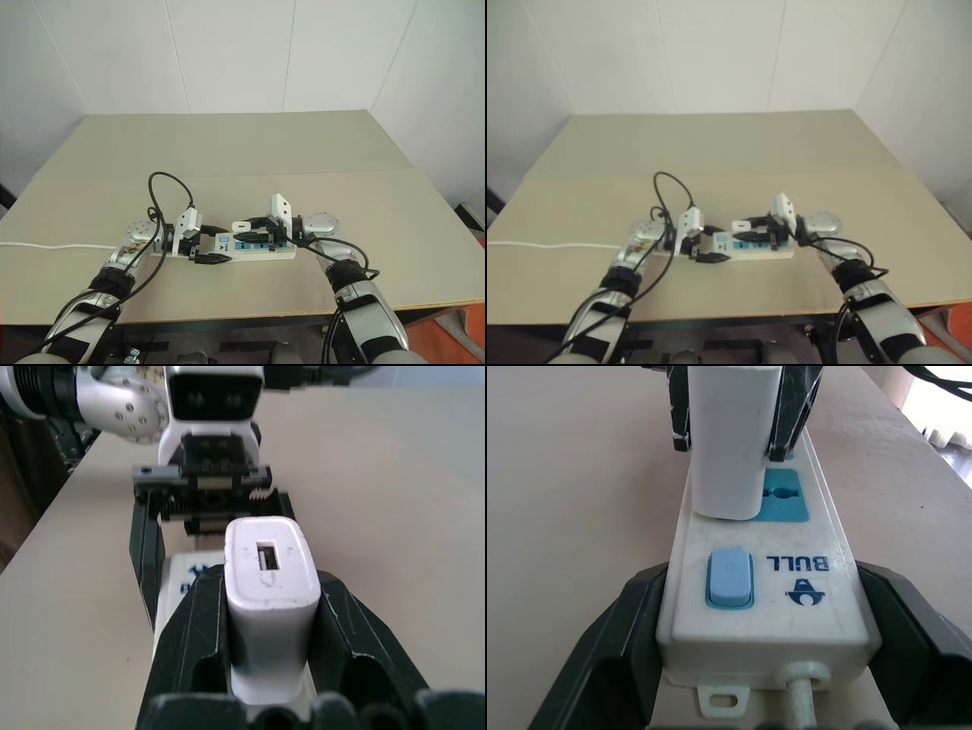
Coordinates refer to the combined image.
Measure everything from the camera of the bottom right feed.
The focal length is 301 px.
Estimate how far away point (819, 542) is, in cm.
9.8
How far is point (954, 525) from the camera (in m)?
0.16
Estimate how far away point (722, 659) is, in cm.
8.0
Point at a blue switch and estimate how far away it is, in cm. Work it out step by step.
Location: (729, 577)
Endpoints: (707, 578), (752, 578)
Size in pixels = 752 - 707 = 45 px
True size ~ 1.3 cm
Distance = focal length * true size / size in pixels = 301 * 1.3 / 45 = 8.7 cm
